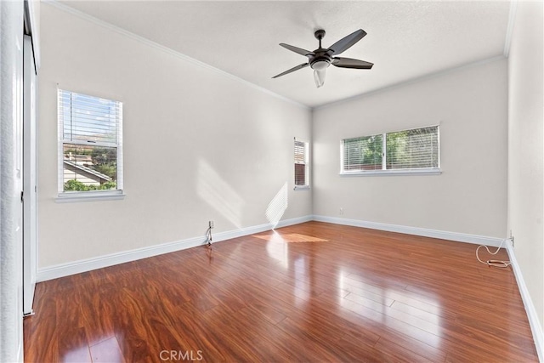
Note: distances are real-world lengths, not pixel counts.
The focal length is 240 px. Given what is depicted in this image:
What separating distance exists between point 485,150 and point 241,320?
435 cm

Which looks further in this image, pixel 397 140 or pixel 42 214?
pixel 397 140

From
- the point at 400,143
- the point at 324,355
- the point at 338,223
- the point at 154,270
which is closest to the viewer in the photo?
the point at 324,355

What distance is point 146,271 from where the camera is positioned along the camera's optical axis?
8.84ft

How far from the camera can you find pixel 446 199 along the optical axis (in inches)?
160

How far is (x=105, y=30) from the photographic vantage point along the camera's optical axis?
2836 mm

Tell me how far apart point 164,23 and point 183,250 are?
299 centimetres

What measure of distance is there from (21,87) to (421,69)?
16.1ft

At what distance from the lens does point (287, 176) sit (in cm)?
546

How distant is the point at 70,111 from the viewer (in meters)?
2.62

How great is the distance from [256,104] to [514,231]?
427 centimetres

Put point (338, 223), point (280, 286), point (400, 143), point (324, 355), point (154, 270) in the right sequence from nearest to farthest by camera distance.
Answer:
point (324, 355), point (280, 286), point (154, 270), point (400, 143), point (338, 223)

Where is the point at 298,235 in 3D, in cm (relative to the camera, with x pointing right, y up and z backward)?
(50, -102, -441)

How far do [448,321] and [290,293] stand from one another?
3.95 feet

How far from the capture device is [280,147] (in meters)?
5.27

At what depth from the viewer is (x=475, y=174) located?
12.5ft

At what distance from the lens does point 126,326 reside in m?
1.69

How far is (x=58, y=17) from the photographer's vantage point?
2527 millimetres

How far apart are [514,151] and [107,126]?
4869 mm

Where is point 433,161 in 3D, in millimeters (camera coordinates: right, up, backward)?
(2894, 351, -4238)

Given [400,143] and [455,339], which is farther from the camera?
[400,143]

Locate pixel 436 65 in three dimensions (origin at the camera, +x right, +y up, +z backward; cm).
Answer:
(266, 189, -382)
